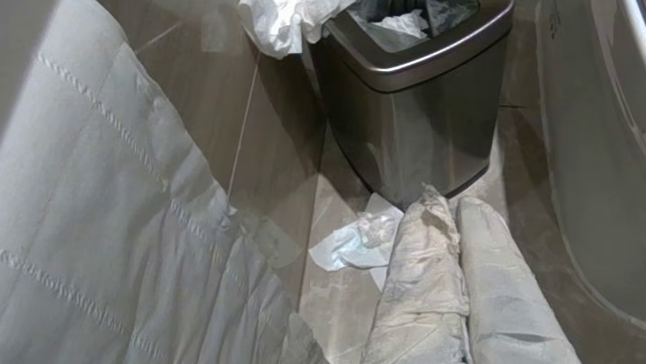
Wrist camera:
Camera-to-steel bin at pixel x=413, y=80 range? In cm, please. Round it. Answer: 54 centimeters
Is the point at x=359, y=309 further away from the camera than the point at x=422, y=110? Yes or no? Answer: yes
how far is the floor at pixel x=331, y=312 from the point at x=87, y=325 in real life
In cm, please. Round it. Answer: 57 centimeters
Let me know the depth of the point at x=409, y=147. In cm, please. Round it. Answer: 65 centimeters
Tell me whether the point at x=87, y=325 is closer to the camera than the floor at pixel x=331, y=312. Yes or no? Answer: yes
